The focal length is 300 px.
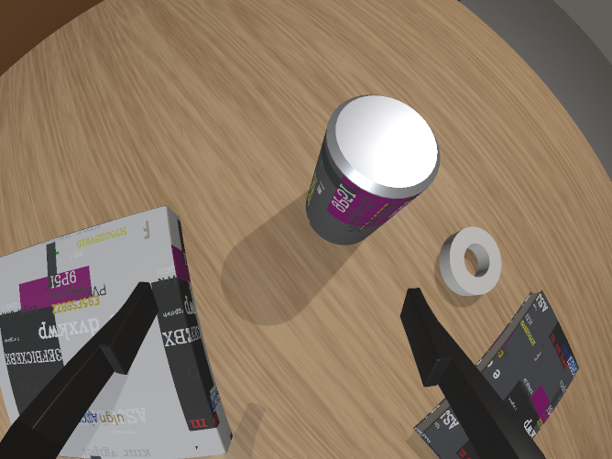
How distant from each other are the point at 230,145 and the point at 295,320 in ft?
0.562

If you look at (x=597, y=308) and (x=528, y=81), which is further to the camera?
(x=528, y=81)

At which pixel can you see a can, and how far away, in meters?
[369, 168], 0.142 meters

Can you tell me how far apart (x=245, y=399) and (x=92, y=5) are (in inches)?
25.03

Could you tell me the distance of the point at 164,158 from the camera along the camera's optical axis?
0.862 feet

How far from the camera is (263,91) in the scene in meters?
0.293

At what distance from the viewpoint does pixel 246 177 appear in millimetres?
265

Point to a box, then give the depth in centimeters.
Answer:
(75, 303), 18.5 centimeters

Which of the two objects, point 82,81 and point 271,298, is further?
point 82,81

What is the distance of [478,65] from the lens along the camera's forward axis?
35.0 cm

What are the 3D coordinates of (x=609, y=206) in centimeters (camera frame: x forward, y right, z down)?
(32.2, 52.3, -4.1)

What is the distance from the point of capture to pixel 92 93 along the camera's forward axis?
0.906 ft

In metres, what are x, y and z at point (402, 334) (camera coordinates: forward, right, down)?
(0.242, 0.085, 0.092)

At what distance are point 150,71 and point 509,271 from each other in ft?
1.538

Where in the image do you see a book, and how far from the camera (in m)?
(519, 377), 0.222 m

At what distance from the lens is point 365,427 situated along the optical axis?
217mm

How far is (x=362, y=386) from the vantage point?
8.95 inches

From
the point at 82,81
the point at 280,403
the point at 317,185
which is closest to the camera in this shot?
the point at 317,185

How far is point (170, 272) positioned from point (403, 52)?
374 mm

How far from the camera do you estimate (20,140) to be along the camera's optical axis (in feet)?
0.825
